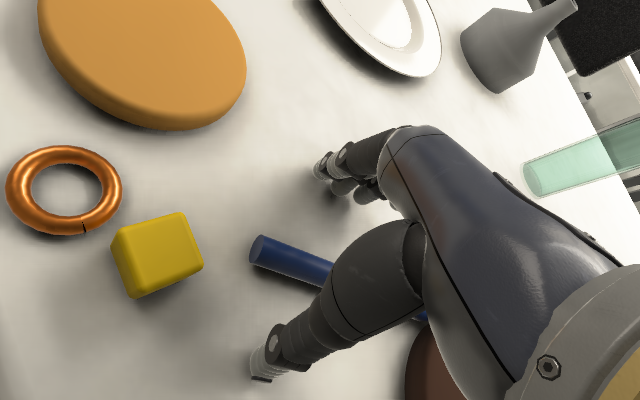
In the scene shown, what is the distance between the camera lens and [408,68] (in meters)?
0.328

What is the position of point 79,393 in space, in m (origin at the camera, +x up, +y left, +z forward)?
(-0.072, 0.090, 0.127)

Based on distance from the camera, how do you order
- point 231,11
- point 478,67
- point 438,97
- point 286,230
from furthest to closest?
1. point 478,67
2. point 438,97
3. point 231,11
4. point 286,230

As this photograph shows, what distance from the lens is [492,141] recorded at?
0.421 metres

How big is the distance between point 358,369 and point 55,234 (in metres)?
0.168

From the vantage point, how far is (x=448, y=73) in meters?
0.411

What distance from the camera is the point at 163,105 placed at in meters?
0.167

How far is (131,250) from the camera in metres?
0.128

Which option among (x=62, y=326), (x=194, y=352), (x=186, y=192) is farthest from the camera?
(x=186, y=192)

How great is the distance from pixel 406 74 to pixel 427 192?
9.92 inches

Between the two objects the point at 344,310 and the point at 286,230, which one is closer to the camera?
the point at 344,310

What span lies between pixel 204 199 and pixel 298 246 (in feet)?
0.200

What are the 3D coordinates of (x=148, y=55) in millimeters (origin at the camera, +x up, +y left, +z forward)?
(73, 86, 171)

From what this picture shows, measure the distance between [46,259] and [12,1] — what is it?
123 millimetres

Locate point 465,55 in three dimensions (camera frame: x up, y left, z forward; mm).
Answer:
(194, -196, 457)

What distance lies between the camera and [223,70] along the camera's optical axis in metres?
0.195

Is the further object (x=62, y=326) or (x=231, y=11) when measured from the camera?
(x=231, y=11)

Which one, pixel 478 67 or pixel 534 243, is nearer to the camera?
pixel 534 243

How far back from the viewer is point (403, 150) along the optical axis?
0.402 ft

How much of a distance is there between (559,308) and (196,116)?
169 mm

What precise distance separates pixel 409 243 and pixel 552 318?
39mm

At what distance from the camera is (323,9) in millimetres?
301

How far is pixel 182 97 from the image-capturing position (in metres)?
0.174
